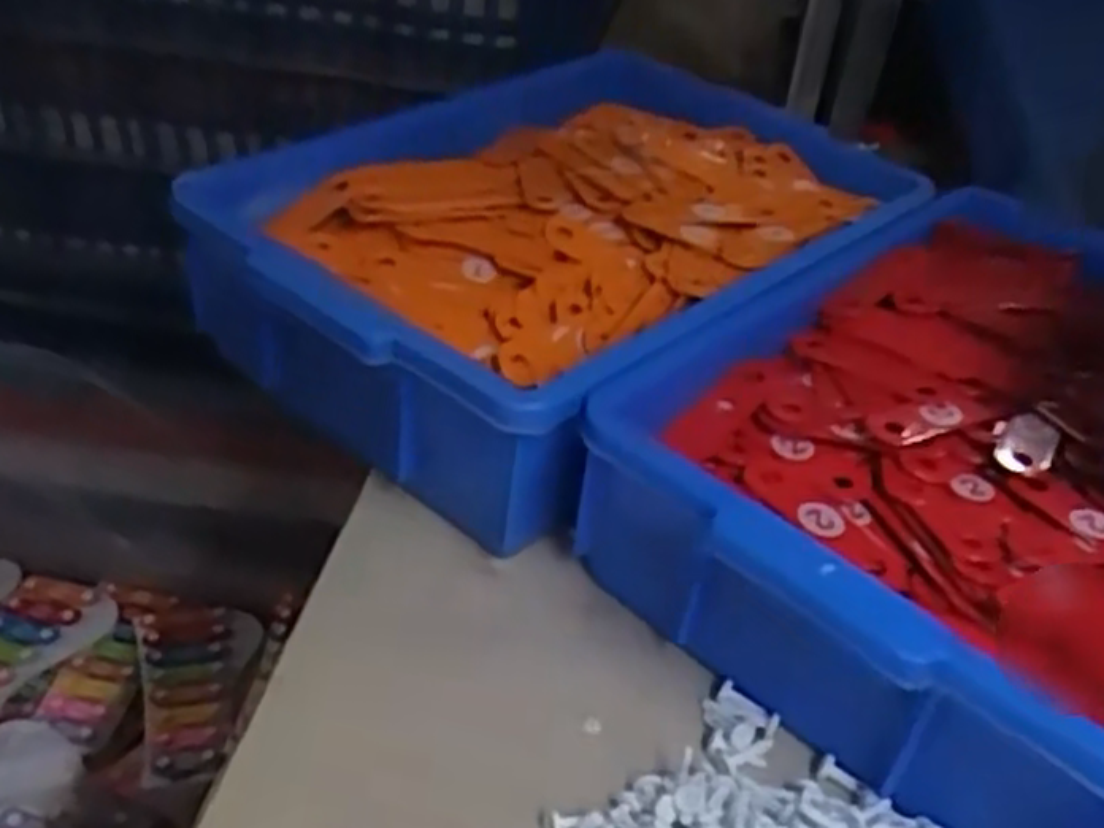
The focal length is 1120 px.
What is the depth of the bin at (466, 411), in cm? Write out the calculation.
Endpoints: (176, 216), (933, 192)
Real span ~ 40.7 cm
Span in pixels = sqrt((933 - 176)**2 + (216 - 192)**2) = 757 px
Distance = focal length * real span / span in pixels = 1120 * 40.7 / 757 = 60.2 cm
